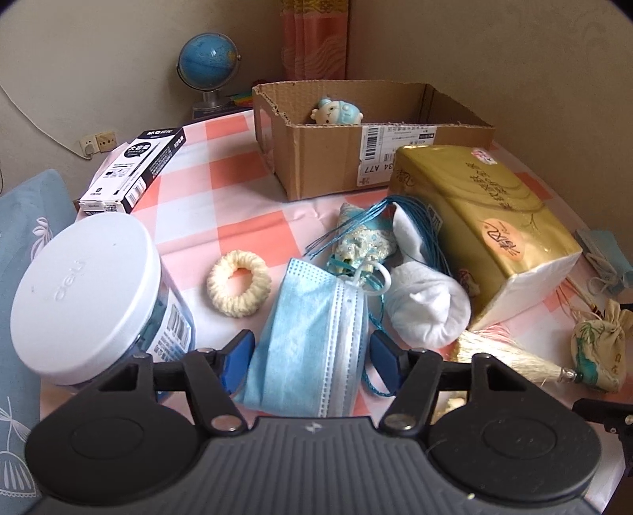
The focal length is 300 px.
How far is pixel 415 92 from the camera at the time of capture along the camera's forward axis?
0.325 metres

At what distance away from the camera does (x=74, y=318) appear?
0.314 ft

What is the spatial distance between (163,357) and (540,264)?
0.683 ft

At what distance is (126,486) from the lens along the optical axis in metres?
0.035

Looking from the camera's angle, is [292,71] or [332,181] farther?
[292,71]

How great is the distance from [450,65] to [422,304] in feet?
1.633

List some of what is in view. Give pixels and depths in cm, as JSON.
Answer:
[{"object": "blue face mask", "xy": [307, 341], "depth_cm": 12.9}]

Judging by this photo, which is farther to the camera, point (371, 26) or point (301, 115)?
point (371, 26)

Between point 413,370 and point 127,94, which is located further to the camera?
point 127,94

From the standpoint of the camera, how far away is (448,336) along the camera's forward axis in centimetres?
14.7

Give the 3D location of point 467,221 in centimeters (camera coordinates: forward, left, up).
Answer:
(15.1, -8.9, 2.6)

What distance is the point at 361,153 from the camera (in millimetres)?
224

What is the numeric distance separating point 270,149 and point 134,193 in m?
0.143

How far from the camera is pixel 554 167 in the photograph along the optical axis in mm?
287

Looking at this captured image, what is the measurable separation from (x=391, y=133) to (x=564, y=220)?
24.4 centimetres

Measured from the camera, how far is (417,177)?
0.190 m

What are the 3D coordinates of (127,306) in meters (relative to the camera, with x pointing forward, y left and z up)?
(0.102, 0.075, -0.016)

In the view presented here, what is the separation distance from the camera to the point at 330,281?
14.7cm
